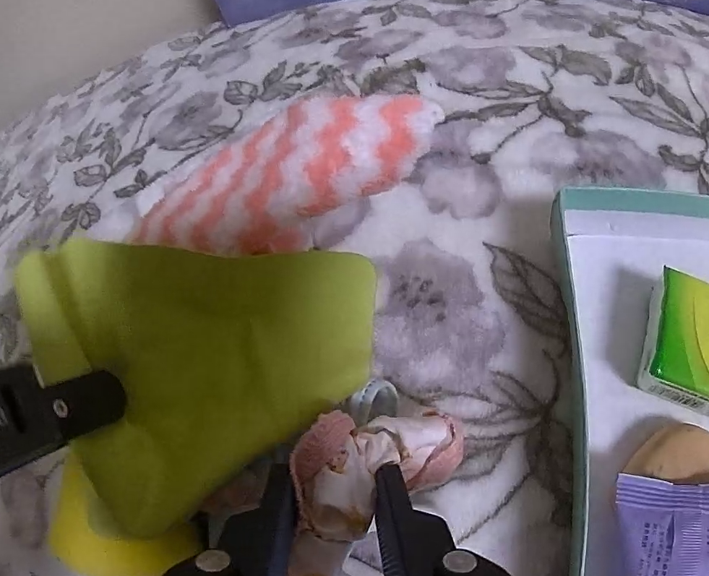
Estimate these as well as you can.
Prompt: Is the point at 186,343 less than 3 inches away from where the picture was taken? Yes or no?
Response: no

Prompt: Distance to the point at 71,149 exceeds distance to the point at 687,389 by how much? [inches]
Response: 9.5 inches

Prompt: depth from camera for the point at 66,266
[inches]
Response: 5.5 inches

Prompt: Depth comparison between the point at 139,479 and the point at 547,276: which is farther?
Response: the point at 547,276

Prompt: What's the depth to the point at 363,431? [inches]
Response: 4.6 inches

